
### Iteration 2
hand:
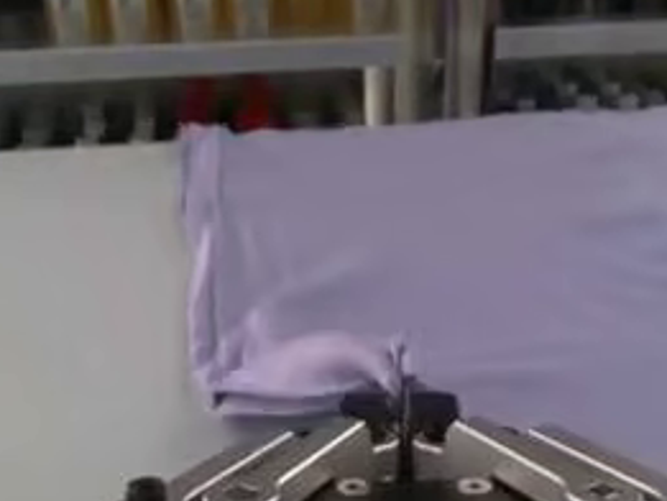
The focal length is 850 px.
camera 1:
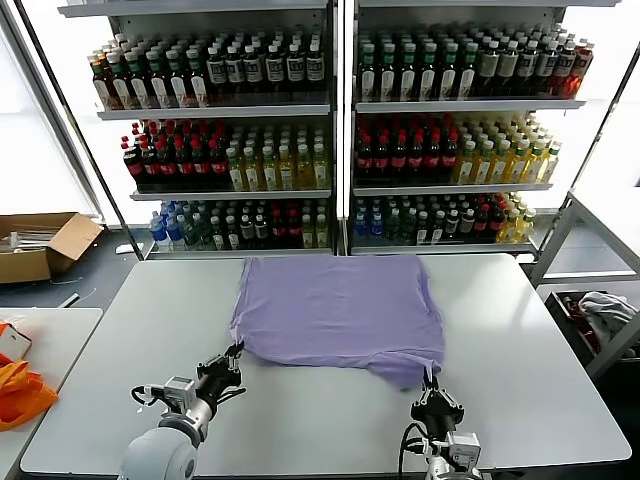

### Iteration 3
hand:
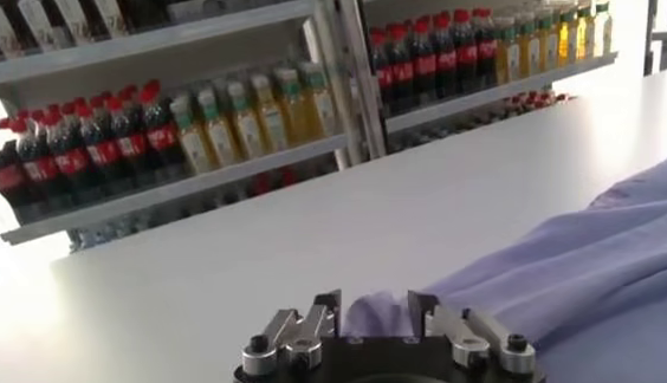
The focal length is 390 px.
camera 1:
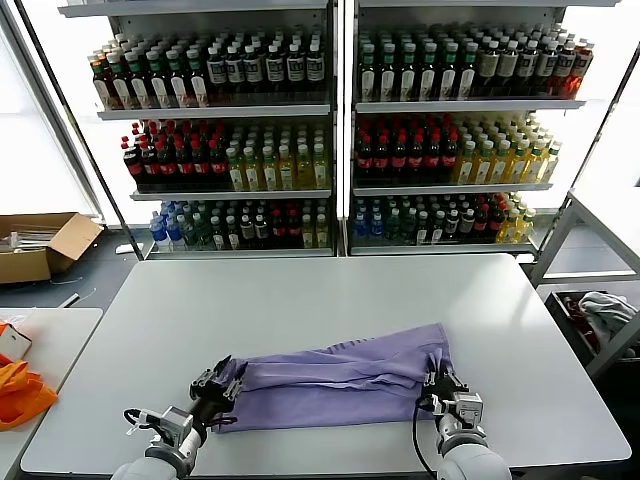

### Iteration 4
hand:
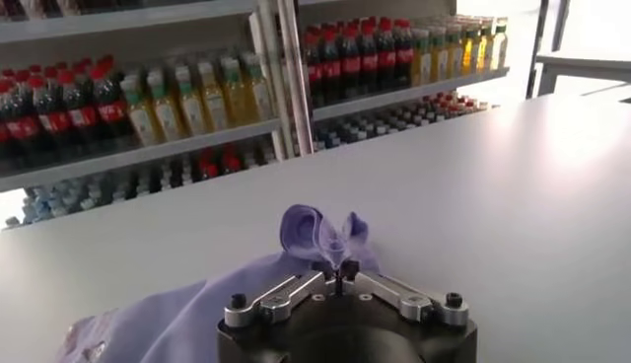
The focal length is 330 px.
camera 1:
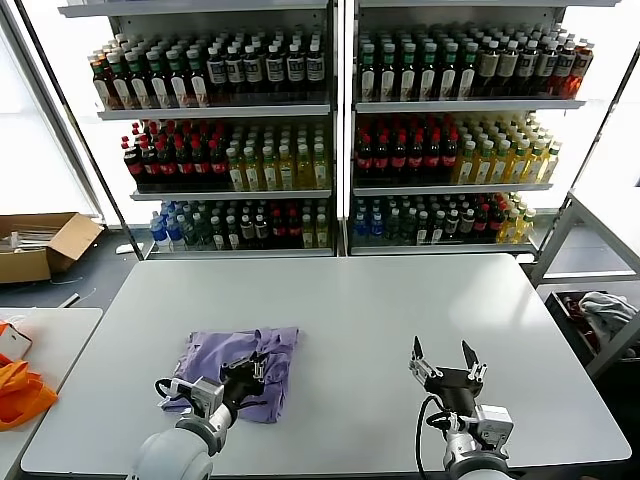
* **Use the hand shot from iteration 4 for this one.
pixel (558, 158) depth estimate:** 47.6 centimetres.
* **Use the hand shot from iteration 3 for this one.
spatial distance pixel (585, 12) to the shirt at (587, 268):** 131.4 centimetres.
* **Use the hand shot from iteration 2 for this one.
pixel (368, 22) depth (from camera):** 104.3 centimetres.
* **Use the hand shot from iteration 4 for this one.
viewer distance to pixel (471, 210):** 38.5 centimetres.
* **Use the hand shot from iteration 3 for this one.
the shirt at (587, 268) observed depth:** 26.4 centimetres.
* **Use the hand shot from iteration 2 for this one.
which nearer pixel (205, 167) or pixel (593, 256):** Pixel (593, 256).
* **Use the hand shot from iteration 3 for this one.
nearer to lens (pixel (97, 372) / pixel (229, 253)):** Pixel (97, 372).
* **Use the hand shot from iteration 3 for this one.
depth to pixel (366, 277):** 32.8 centimetres.
